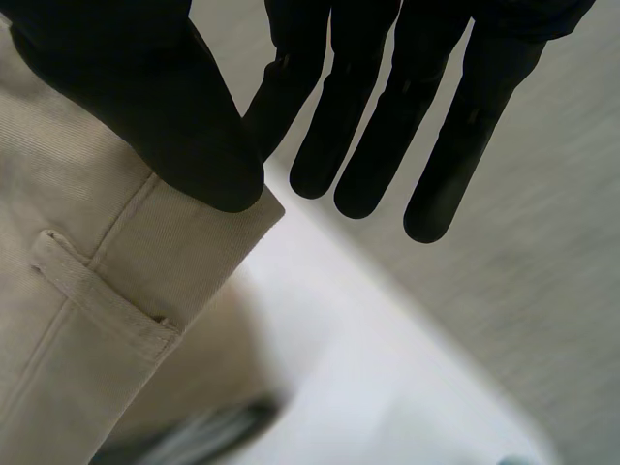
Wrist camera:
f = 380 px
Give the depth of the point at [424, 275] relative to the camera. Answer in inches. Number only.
24.1
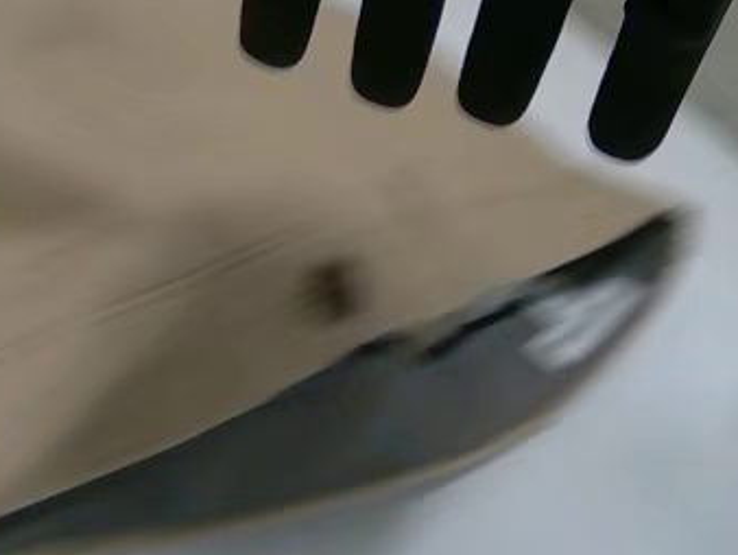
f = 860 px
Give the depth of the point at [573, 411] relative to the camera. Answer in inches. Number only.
13.9
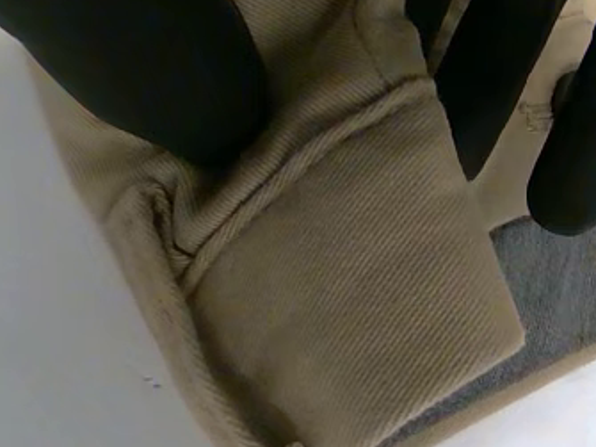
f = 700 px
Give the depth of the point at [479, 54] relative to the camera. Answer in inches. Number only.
5.5
